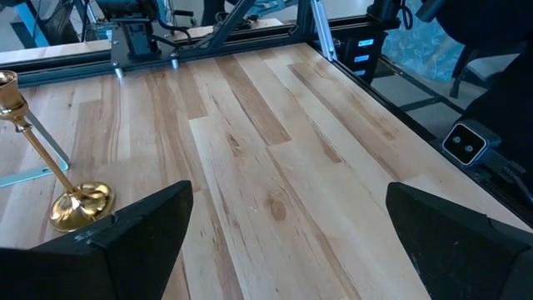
Would lining up on the tall gold holder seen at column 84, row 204 mean heading right? -> No
Would moving the gripper 70 millimetres in its pointing direction leave it still before the tall gold holder? -> Yes
Find the gripper-frame vertical offset from the pointing axis to the tall gold holder. No need to be exact. -> According to the wrist camera, the tall gold holder sits relative to the claw's center line at 101 millimetres down.
